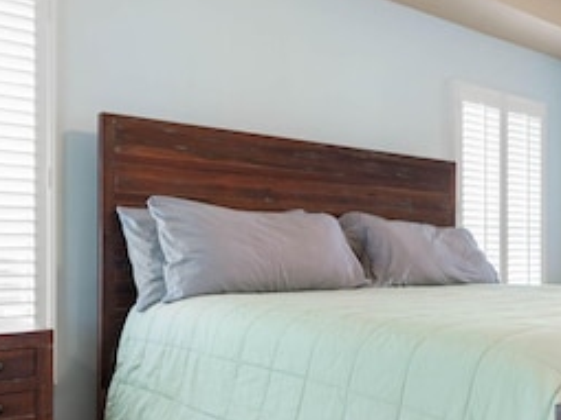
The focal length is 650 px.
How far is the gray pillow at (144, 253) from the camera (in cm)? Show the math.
Edges: (135, 207), (152, 306)
True size ≈ 38.0 cm
Size in pixels = √((152 - 135)² + (306 - 207)²) = 100 px
Distance from the camera = focal length · true size / size in pixels = 650 · 38.0 / 100 = 247.0 cm
